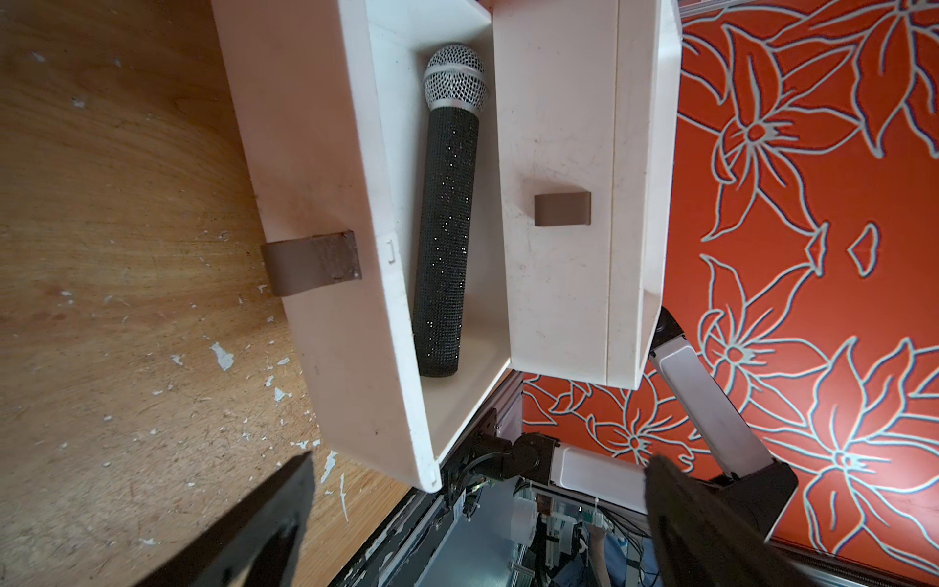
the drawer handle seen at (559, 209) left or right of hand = right
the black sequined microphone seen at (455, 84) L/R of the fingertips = left
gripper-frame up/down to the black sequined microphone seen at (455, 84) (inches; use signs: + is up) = +4
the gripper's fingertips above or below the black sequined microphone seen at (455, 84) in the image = below
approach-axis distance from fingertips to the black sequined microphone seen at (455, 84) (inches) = 8
